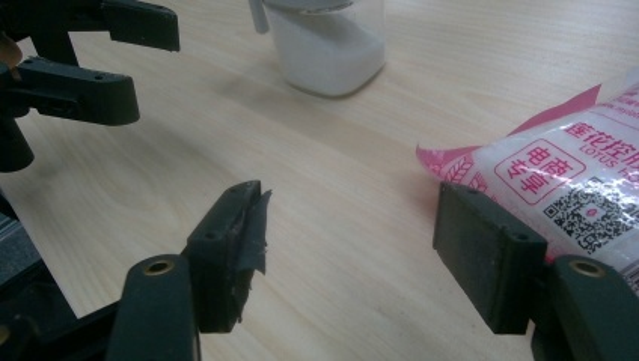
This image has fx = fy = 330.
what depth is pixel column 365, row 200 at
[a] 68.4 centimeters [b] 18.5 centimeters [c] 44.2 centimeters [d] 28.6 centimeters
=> b
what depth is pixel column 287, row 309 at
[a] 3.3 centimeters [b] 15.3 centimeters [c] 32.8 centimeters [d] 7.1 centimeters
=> b
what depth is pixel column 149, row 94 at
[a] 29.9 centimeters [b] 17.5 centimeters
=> a
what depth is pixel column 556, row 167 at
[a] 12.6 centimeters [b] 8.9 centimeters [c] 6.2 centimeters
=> a
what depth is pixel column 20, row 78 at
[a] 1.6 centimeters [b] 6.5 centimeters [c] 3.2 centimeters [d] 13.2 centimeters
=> d
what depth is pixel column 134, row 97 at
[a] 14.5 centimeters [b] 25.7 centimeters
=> a
